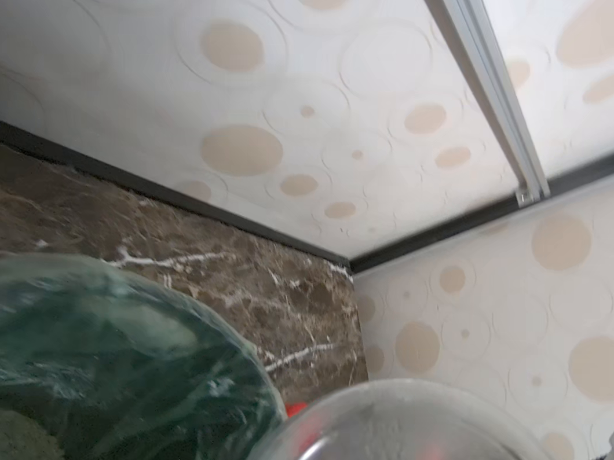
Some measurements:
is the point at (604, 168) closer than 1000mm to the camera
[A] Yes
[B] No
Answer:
A
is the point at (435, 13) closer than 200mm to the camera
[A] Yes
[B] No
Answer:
B
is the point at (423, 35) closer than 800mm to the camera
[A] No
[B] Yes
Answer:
B
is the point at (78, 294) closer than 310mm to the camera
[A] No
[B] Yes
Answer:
B
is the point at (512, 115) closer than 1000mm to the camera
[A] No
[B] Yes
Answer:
B
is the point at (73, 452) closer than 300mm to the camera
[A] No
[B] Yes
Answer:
A
